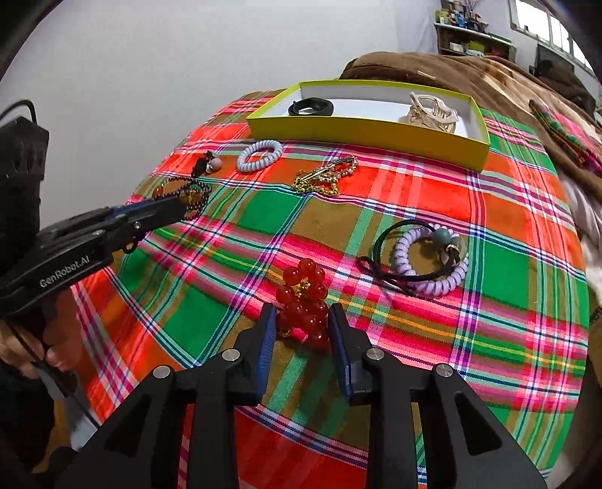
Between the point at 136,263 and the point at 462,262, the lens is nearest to the point at 462,262.
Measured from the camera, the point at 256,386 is 67 millimetres away.
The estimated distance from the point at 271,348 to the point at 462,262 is 121 millimetres.
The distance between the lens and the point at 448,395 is 52 millimetres.
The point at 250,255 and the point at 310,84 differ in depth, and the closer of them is the point at 250,255.
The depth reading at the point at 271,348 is 97 millimetres.
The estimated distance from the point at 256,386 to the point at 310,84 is 403 millimetres.
